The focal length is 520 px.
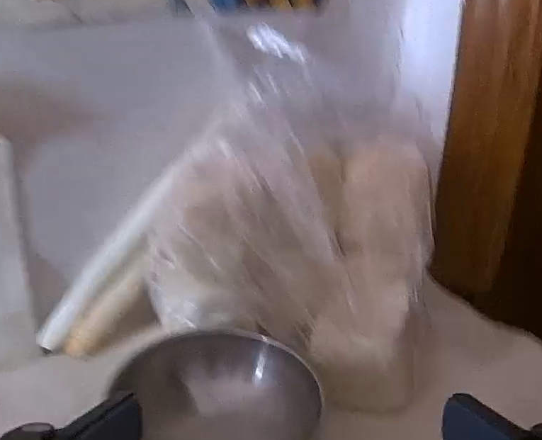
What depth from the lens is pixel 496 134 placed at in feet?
1.294

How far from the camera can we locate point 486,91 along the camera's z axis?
0.389 m

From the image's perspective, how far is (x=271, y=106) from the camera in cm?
29.9

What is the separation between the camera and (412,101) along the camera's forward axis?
18.33 inches

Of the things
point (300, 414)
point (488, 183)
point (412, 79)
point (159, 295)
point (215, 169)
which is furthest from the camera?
point (412, 79)

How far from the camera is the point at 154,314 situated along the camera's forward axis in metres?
0.401

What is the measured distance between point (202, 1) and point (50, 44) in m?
0.109

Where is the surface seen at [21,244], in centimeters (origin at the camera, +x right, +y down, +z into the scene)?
(-17.7, 1.4, 34.1)

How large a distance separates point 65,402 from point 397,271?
0.243 m

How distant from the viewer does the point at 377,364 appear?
0.300 metres

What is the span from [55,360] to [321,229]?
0.751 feet

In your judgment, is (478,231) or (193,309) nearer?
(193,309)

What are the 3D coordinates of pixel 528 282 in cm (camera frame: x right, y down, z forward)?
(25.7, 5.8, 47.7)

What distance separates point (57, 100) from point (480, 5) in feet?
1.060

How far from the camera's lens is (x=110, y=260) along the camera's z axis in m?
0.375

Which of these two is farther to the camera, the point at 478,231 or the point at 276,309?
the point at 478,231

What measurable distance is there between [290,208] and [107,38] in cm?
16.6

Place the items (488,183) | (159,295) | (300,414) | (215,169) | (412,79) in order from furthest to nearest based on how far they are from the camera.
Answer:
1. (412,79)
2. (488,183)
3. (159,295)
4. (215,169)
5. (300,414)

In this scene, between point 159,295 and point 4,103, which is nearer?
point 4,103

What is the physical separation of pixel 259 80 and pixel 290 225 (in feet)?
0.283

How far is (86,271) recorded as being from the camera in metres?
0.375

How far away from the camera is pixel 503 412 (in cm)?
32.7

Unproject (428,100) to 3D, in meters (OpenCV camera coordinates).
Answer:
(0.140, -0.108, 0.446)
